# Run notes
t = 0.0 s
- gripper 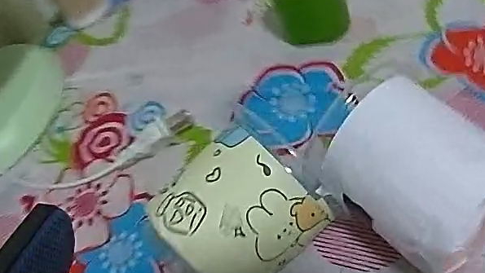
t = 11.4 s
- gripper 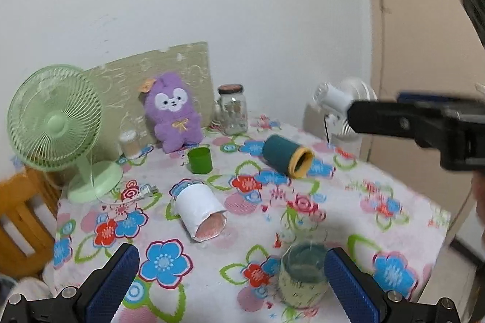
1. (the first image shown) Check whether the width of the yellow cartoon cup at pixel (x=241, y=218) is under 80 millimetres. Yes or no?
yes
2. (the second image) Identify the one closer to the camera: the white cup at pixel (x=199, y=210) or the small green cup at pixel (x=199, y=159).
the white cup
